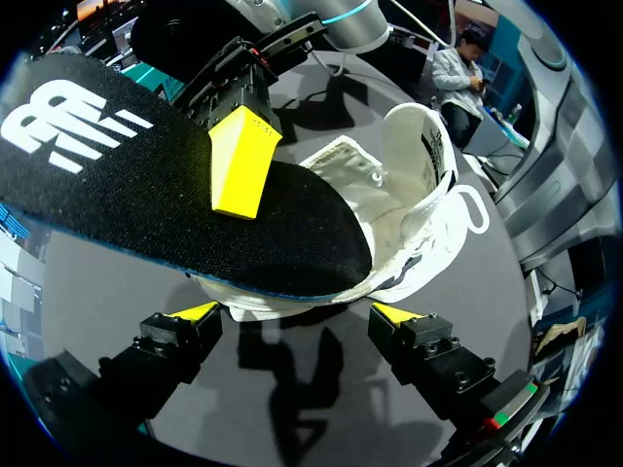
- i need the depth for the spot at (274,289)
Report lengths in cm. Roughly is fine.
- Approximately 8 centimetres.
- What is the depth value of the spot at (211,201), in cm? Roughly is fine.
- The camera is 7 centimetres from the spot at (211,201).
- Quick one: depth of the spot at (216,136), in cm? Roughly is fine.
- 7 centimetres from the camera.
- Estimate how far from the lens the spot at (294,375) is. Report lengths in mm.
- Somewhere near 160 millimetres.
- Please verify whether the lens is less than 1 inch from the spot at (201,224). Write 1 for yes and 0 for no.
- 0
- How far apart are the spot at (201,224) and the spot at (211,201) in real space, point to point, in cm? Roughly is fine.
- Estimated: 1 centimetre.
